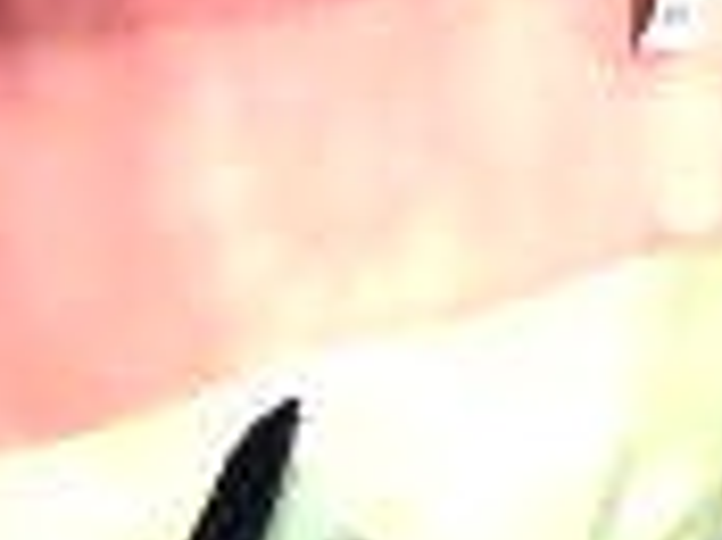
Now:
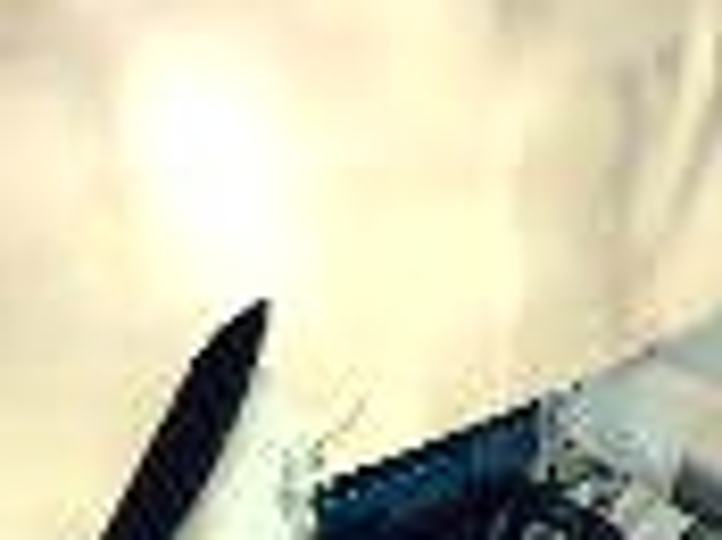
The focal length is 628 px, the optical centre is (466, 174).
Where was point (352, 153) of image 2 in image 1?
[571, 461]
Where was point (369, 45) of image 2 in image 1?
[602, 389]
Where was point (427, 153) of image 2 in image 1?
[617, 451]
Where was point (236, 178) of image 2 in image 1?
[495, 491]
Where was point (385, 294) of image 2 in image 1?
out of view
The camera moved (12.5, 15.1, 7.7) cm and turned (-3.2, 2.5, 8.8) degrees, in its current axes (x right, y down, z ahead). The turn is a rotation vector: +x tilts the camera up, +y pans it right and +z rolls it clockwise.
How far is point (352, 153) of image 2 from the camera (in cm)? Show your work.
Same point in image 1: (571, 461)
Lens distortion: too large to triangulate
Depth ~ 28.9 cm
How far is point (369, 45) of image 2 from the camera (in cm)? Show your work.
Same point in image 1: (602, 389)
Lens distortion: too large to triangulate
Depth ~ 28.2 cm
